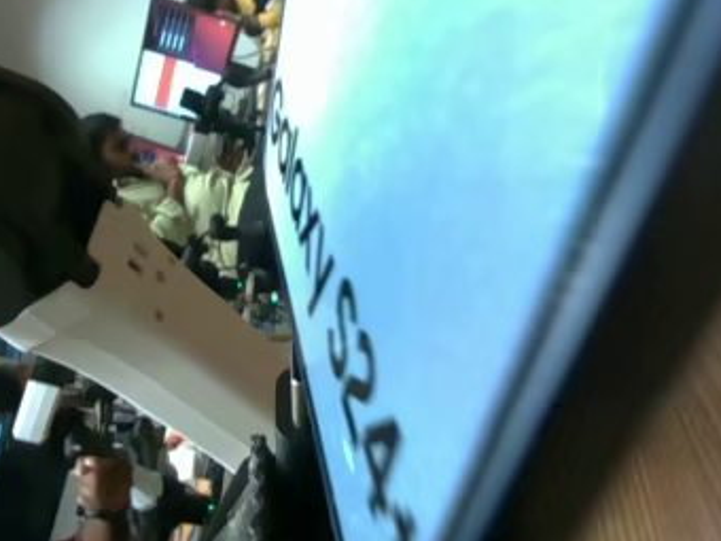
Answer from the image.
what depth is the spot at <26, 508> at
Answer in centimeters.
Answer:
~394.1 centimeters
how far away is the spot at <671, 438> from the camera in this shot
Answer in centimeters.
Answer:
~37.2 centimeters
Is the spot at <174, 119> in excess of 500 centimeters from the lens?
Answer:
no
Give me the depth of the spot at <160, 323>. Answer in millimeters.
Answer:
~296 millimeters
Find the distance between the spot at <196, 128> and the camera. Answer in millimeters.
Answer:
~2107 millimeters
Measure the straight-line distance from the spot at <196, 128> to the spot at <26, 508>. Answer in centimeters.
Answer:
~296.1 centimeters
